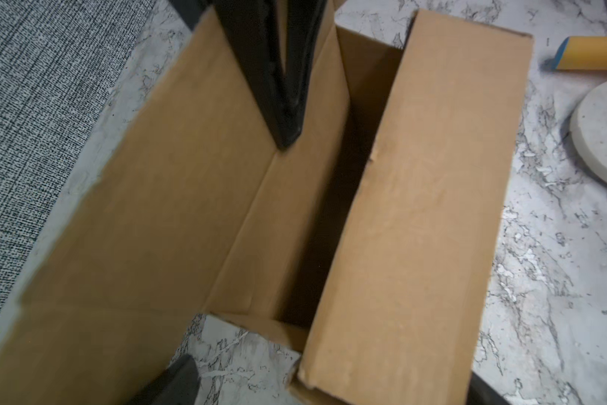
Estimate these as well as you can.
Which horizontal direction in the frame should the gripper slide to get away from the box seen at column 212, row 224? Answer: Right
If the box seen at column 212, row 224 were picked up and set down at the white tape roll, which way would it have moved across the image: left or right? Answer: Right
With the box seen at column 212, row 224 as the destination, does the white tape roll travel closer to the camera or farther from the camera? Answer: Closer
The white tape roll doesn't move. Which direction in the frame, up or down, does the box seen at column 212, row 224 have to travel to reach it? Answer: Up
